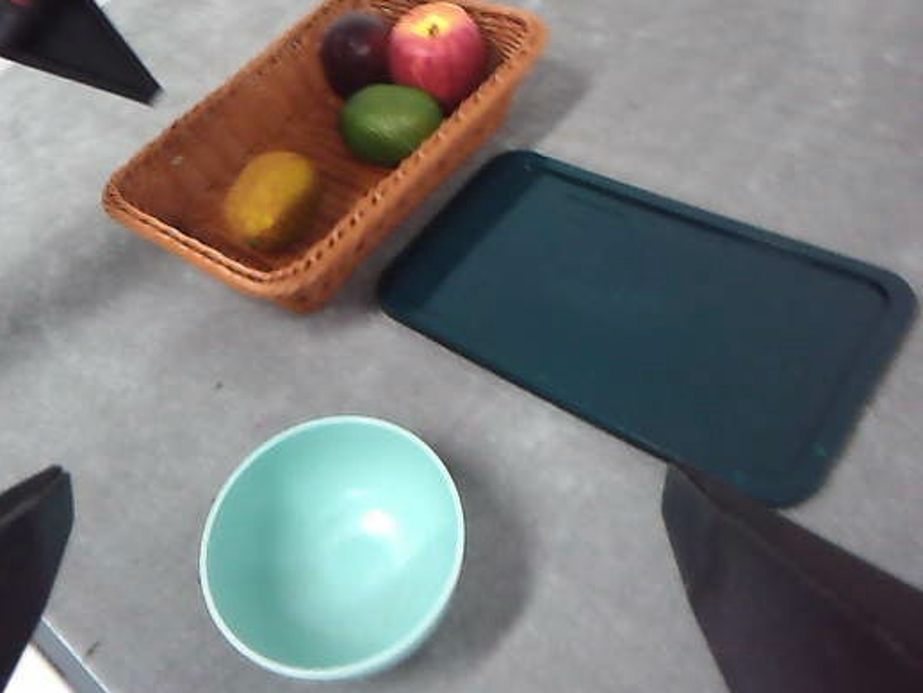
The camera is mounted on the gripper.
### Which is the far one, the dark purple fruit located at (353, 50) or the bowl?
The dark purple fruit, I'd say.

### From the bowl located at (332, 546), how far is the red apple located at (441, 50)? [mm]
327 millimeters

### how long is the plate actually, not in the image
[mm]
close to 269 millimeters

